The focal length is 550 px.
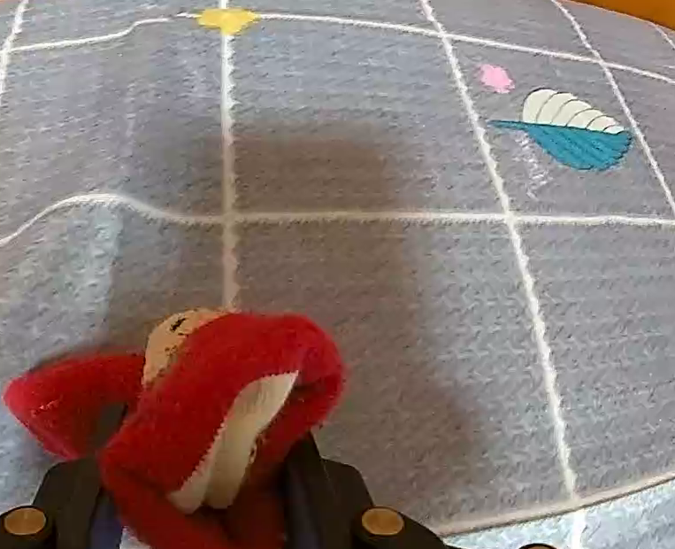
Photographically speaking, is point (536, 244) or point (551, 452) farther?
point (536, 244)

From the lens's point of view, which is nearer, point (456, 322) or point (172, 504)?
point (172, 504)

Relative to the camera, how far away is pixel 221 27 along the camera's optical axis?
21.8 cm

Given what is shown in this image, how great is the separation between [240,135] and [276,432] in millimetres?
124

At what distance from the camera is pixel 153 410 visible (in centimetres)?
8.8

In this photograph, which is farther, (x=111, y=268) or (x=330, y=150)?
(x=330, y=150)

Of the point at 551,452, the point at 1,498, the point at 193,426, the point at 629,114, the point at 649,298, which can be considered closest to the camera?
the point at 193,426

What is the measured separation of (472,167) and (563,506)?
0.408ft

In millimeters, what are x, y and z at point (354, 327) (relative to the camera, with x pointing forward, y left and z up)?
(162, -5, -16)

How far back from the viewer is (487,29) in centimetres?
25.7

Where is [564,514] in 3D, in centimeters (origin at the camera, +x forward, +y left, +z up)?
(14.5, -7.3, -7.1)

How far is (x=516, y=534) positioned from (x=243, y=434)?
9.7cm

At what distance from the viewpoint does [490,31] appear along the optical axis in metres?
0.26

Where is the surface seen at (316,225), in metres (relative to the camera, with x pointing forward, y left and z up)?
(0.177, 0.007, 0.016)

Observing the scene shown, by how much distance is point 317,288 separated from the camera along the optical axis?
0.545ft

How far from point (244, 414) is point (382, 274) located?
0.296 feet

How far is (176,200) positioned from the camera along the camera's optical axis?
171 mm

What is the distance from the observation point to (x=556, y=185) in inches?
8.23

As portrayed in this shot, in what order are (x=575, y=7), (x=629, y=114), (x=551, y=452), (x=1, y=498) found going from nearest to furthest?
(x=1, y=498)
(x=551, y=452)
(x=629, y=114)
(x=575, y=7)

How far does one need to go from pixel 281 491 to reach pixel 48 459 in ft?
0.23

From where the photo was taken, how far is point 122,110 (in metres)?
0.19

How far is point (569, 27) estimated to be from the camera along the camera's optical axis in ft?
0.92

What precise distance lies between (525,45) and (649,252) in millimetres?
124
